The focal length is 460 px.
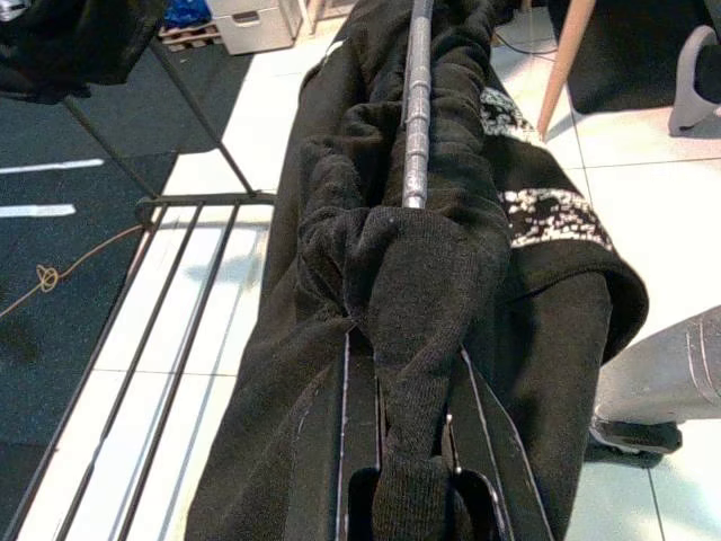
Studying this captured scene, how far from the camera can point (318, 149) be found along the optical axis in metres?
0.143

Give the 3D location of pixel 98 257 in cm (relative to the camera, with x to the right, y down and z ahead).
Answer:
(-68.5, -2.9, 116.7)

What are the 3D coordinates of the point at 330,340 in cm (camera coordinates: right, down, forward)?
(-0.9, 1.8, 11.7)

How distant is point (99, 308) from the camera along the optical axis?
42.54 inches

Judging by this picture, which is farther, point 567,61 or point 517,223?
point 567,61

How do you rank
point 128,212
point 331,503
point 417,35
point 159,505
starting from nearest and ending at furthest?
1. point 331,503
2. point 417,35
3. point 159,505
4. point 128,212

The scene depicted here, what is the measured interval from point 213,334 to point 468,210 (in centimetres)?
99.0

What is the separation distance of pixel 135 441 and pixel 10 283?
611mm

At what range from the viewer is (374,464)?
6.4 centimetres

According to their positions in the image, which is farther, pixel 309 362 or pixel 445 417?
pixel 309 362

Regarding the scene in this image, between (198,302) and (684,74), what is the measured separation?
3.850ft

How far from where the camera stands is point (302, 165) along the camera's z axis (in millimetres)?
144

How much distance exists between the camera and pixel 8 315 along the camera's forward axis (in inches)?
43.81

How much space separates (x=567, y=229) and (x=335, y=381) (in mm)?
158

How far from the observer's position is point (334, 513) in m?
0.061

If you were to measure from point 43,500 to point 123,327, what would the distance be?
362mm

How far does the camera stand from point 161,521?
2.685ft

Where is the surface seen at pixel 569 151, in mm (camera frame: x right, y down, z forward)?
(520, -299, 1160)

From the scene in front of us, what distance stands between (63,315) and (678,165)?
1.494m

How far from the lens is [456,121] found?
168mm

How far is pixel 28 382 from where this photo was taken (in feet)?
3.286

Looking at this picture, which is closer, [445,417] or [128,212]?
[445,417]

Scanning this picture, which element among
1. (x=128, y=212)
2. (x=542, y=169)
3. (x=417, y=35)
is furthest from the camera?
(x=128, y=212)
